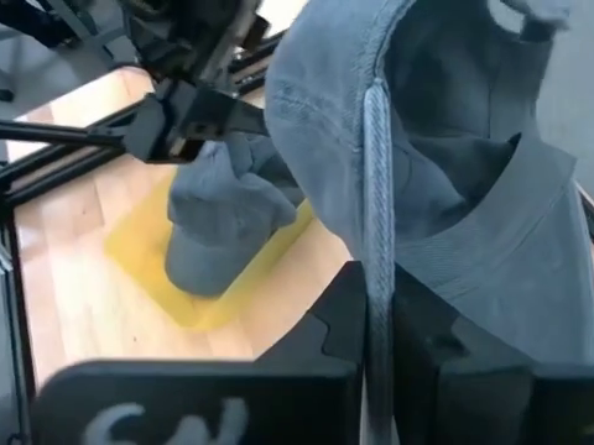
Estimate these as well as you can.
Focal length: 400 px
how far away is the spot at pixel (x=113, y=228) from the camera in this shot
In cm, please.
Roughly 63.1 centimeters.
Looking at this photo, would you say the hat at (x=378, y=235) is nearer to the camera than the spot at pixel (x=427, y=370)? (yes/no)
no
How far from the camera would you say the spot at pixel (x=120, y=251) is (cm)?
About 61.1 centimeters.
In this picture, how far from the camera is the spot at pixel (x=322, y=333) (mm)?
The camera is 68 millimeters from the spot at pixel (x=322, y=333).
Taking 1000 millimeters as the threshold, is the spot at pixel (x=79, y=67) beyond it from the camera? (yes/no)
yes
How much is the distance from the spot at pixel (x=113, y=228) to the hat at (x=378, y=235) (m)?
Best guess: 0.622 meters.
